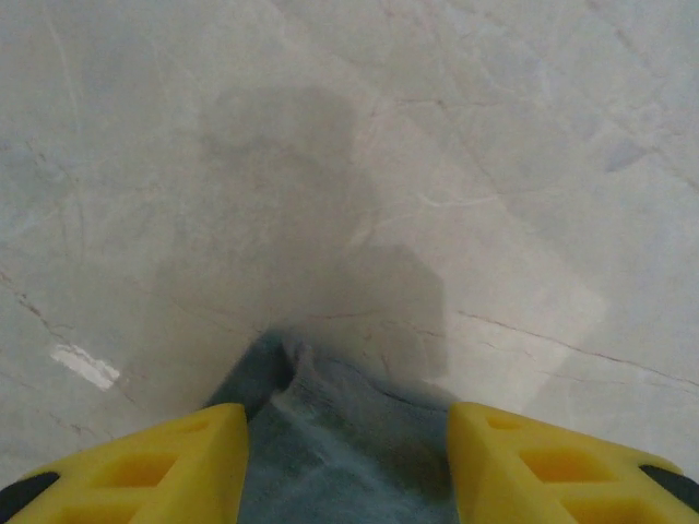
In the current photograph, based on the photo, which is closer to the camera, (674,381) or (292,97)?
(292,97)

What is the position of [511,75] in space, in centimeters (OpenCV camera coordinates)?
(3.6, -4.0, 9.0)

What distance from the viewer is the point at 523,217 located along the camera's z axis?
0.323 feet

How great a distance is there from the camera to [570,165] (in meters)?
0.097

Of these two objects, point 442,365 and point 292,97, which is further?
point 442,365

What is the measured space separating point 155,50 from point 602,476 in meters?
0.104

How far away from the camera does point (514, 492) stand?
0.194ft

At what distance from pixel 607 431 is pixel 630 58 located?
9.6cm

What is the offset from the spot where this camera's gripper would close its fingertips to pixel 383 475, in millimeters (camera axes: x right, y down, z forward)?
(9, 15, 9)

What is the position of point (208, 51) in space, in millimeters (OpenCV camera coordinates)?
(-26, -40, 81)

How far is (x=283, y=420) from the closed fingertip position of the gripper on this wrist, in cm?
1.6

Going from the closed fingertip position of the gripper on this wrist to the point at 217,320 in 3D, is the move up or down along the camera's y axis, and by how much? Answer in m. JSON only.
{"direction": "up", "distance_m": 0.023}

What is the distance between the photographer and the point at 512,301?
4.07 inches

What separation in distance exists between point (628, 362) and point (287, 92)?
0.360 ft

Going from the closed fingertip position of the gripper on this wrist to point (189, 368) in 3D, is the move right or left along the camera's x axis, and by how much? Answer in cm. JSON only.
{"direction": "left", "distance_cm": 3.5}

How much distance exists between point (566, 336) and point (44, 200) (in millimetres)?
122

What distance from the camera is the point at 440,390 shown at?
10.7cm

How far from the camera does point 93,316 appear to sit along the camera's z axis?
9.0 centimetres

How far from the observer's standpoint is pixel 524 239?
0.327ft

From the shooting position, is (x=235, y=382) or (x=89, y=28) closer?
(x=89, y=28)

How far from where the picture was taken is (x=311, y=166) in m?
0.089

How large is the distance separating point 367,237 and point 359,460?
0.172ft

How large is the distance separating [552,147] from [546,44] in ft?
0.071

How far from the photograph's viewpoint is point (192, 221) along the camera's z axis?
88 millimetres

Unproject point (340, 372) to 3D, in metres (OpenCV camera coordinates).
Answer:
(-0.001, 0.025, 0.100)
